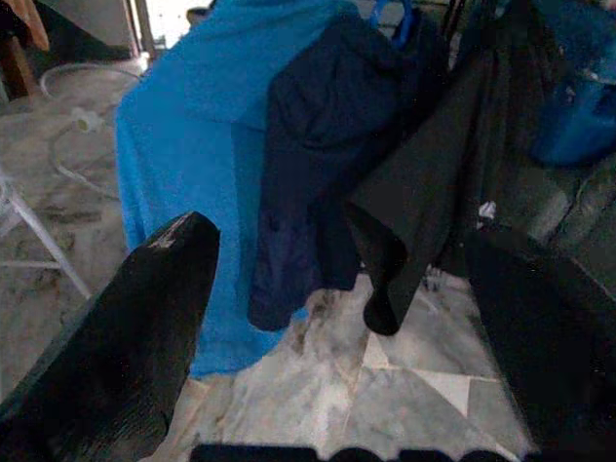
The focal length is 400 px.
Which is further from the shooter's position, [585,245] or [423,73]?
[585,245]

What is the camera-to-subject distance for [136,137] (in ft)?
1.40

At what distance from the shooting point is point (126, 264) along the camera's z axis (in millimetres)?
74

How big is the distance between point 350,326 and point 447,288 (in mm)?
322

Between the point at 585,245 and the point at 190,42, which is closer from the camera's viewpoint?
the point at 190,42

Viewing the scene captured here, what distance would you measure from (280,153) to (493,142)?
235 millimetres

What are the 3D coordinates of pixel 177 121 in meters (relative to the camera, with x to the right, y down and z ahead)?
(-0.145, -0.122, 0.440)

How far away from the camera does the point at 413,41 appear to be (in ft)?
1.38

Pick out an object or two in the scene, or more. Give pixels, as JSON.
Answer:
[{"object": "blue hanger", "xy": [402, 13]}]

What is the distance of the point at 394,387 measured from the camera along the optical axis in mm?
891

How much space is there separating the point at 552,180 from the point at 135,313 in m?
0.98

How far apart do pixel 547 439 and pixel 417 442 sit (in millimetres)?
844

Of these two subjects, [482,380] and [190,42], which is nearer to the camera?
[190,42]

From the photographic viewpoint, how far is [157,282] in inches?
2.79

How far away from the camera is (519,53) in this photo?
41.7 cm

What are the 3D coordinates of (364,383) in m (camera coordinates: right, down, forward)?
(0.125, 0.341, 0.891)

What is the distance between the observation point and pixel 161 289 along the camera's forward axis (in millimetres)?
70

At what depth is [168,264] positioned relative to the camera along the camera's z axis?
75 millimetres
